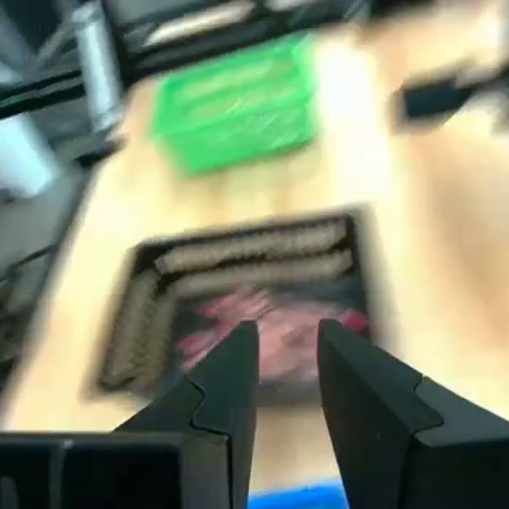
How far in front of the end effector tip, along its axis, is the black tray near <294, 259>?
19 cm
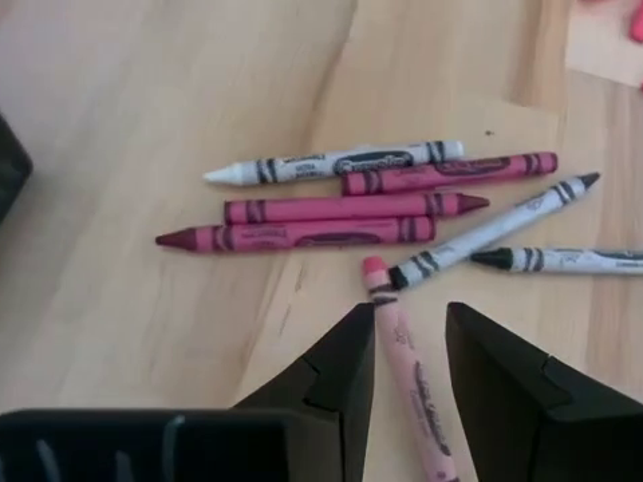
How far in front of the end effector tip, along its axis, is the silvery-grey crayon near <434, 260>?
4 cm
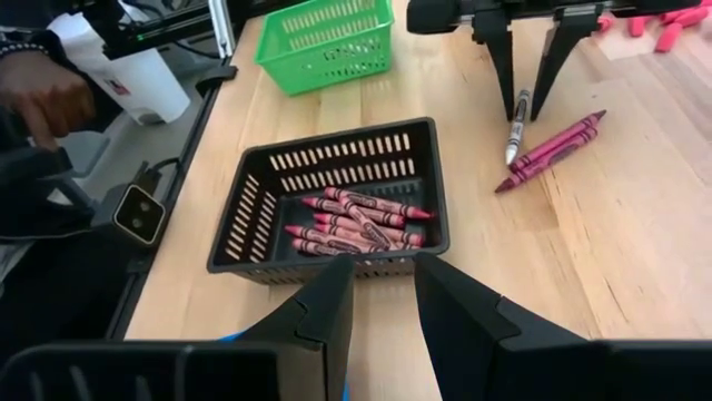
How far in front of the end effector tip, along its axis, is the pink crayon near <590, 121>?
19 cm
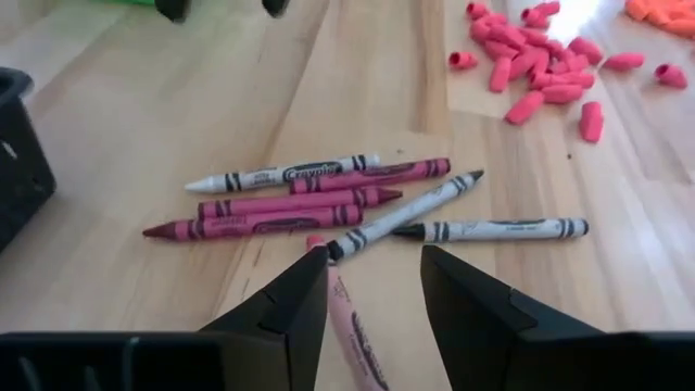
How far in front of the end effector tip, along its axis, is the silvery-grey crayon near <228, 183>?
6 cm
